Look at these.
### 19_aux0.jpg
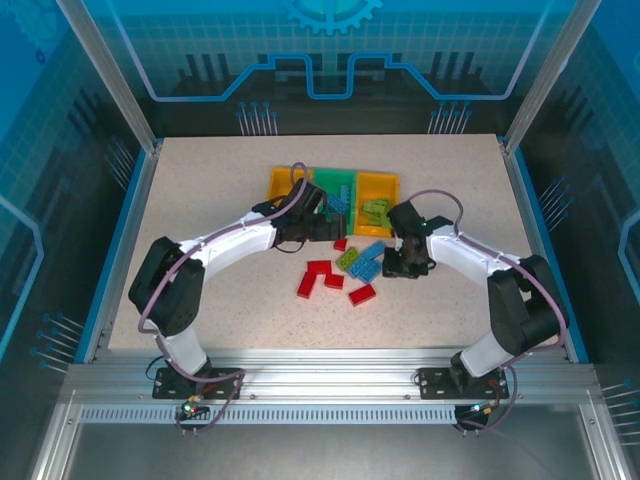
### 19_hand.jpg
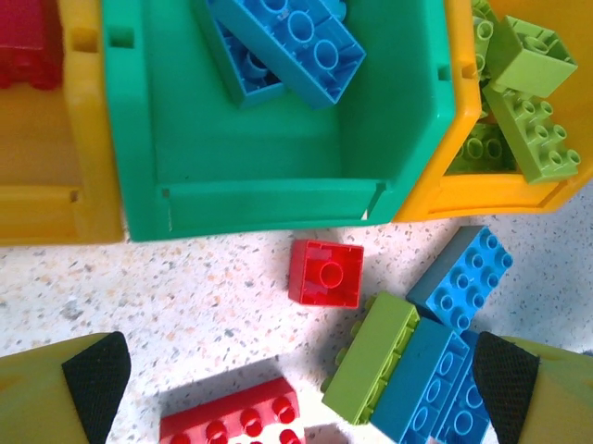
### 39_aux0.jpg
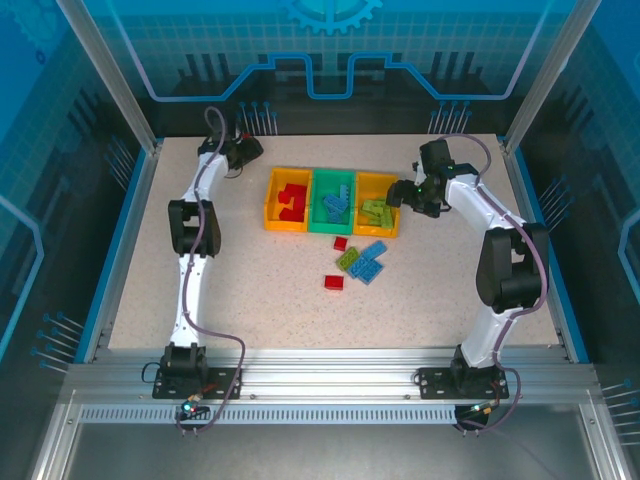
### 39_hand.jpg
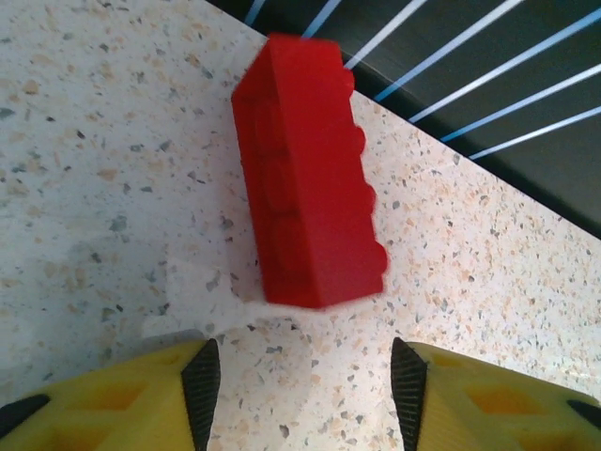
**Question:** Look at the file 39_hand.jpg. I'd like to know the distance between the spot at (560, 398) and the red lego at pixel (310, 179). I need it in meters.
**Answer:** Roughly 0.064 m

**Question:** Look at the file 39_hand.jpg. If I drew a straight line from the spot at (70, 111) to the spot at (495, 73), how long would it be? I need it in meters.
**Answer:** Roughly 0.126 m

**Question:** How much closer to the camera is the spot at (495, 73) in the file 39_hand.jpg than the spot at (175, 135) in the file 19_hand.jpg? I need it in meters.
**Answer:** 0.057 m

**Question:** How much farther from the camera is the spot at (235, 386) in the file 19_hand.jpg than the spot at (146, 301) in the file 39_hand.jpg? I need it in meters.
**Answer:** 0.090 m

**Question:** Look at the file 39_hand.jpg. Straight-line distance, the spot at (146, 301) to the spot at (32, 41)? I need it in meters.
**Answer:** Roughly 0.070 m

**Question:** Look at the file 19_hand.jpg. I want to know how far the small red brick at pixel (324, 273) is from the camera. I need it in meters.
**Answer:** Roughly 0.183 m

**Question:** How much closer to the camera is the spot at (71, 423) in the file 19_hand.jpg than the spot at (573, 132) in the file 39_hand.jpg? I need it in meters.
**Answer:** 0.063 m

